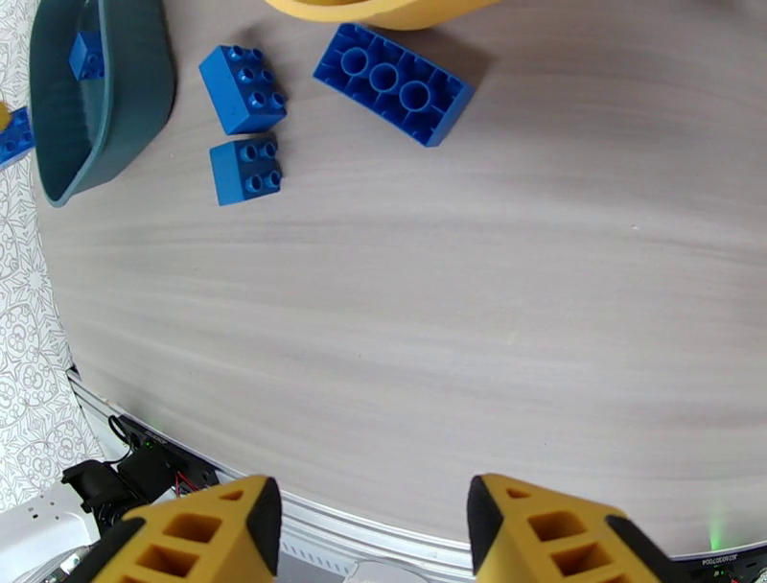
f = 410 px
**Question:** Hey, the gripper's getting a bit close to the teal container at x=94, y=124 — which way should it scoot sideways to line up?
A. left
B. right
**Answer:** A

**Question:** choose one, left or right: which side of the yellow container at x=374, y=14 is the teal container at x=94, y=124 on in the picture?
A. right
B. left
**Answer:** B

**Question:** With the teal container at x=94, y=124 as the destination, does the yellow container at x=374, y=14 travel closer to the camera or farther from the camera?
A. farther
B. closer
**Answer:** A

